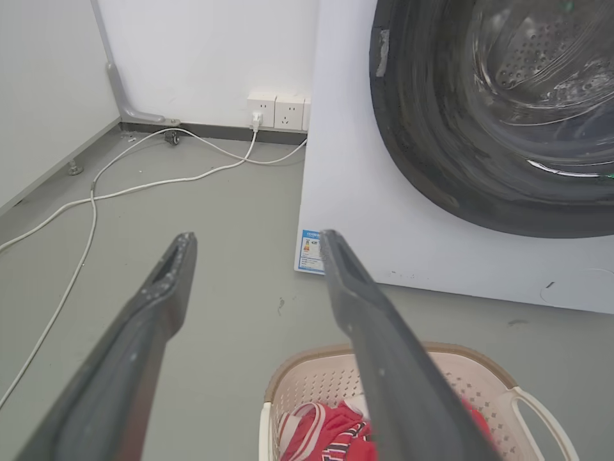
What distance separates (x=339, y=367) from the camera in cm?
41.8

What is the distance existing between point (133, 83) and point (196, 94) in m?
0.229

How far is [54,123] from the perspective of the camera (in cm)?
77.9

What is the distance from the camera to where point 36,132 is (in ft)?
2.390

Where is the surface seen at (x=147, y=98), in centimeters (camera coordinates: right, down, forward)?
(-57.6, -48.1, 105.3)

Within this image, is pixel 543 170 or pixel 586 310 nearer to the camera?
pixel 543 170

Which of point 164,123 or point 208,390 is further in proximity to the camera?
point 164,123

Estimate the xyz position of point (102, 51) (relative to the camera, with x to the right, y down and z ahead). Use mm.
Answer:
(-663, -584, 909)

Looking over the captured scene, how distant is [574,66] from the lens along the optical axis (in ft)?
1.265

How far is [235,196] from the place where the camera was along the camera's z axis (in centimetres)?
88.9

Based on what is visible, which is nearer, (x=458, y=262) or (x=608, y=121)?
(x=608, y=121)

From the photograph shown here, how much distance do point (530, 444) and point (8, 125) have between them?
1.118 metres

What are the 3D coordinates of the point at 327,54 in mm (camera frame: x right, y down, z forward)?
(24, -203, 358)

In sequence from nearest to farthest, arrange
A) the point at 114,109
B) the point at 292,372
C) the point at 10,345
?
1. the point at 292,372
2. the point at 10,345
3. the point at 114,109

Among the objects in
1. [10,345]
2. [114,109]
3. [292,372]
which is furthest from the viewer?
[114,109]

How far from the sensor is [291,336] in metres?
0.583

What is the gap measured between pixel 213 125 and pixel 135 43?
360 mm

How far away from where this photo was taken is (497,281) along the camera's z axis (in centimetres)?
61.6

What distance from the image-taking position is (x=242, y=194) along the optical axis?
2.938ft

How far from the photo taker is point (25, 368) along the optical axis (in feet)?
1.591

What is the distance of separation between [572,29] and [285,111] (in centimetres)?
80.0

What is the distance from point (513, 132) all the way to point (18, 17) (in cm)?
103.8

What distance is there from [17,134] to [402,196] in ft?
2.964
